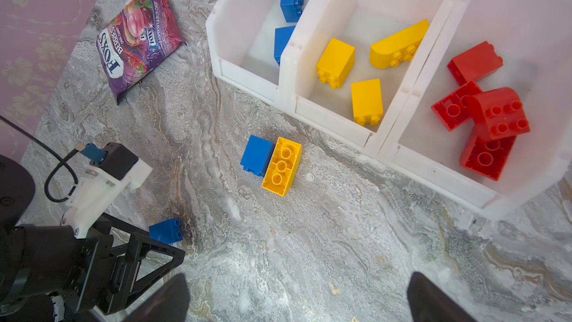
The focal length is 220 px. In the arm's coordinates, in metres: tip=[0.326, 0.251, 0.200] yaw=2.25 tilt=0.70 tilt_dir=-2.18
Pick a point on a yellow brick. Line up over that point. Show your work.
Yellow brick: at (282, 167)
Spot straight below the gripper: (331, 237)
Error right in the picture ≈ -0.058 m
Error up in the picture ≈ 0.080 m
Picture right, in the arm's axes = (cos(yaw), sin(yaw)) = (cos(2.25), sin(2.25)) = (-0.628, 0.778)
Picture up, in the arm's axes = (-sin(yaw), cos(yaw)) = (-0.778, -0.628)
Move = error right × picture right + error up × picture up = -0.058 × (-0.628, 0.778) + 0.080 × (-0.778, -0.628) = (-0.026, -0.095) m
Target = tip + move = (0.326, 0.251) + (-0.026, -0.095) = (0.300, 0.156) m
Length of the move = √((-0.026)² + (-0.095)²) = 0.098 m
Lined up already (within 0.02 m)? 0.098 ≥ 0.02, so no
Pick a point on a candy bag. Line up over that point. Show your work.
Candy bag: at (139, 40)
Spot straight below the gripper: (331, 237)
Error right in the picture ≈ -0.292 m
Error up in the picture ≈ 0.277 m
Picture right, in the arm's axes = (cos(yaw), sin(yaw)) = (cos(2.25), sin(2.25)) = (-0.628, 0.778)
Picture up, in the arm's axes = (-sin(yaw), cos(yaw)) = (-0.778, -0.628)
Move = error right × picture right + error up × picture up = -0.292 × (-0.628, 0.778) + 0.277 × (-0.778, -0.628) = (-0.032, -0.401) m
Target = tip + move = (0.326, 0.251) + (-0.032, -0.401) = (0.294, -0.150) m
Length of the move = √((-0.032)² + (-0.401)²) = 0.402 m
Lined up already (within 0.02 m)? 0.402 ≥ 0.02, so no
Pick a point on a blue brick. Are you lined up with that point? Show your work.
Blue brick: at (256, 155)
Spot straight below the gripper: (331, 237)
Error right in the picture ≈ -0.087 m
Error up in the picture ≈ 0.092 m
Picture right, in the arm's axes = (cos(yaw), sin(yaw)) = (cos(2.25), sin(2.25)) = (-0.628, 0.778)
Picture up, in the arm's axes = (-sin(yaw), cos(yaw)) = (-0.778, -0.628)
Move = error right × picture right + error up × picture up = -0.087 × (-0.628, 0.778) + 0.092 × (-0.778, -0.628) = (-0.017, -0.125) m
Target = tip + move = (0.326, 0.251) + (-0.017, -0.125) = (0.309, 0.126) m
Length of the move = √((-0.017)² + (-0.125)²) = 0.126 m
Lined up (within 0.02 m)? 0.126 ≥ 0.02, so no
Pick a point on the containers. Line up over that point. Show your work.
Containers: at (288, 67)
Spot straight below the gripper: (331, 237)
Error right in the picture ≈ -0.034 m
Error up in the picture ≈ 0.169 m
Picture right, in the arm's axes = (cos(yaw), sin(yaw)) = (cos(2.25), sin(2.25)) = (-0.628, 0.778)
Picture up, in the arm's axes = (-sin(yaw), cos(yaw)) = (-0.778, -0.628)
Move = error right × picture right + error up × picture up = -0.034 × (-0.628, 0.778) + 0.169 × (-0.778, -0.628) = (-0.110, -0.133) m
Target = tip + move = (0.326, 0.251) + (-0.110, -0.133) = (0.216, 0.118) m
Length of the move = √((-0.110)² + (-0.133)²) = 0.173 m
Lined up already (within 0.02 m)? 0.173 ≥ 0.02, so no
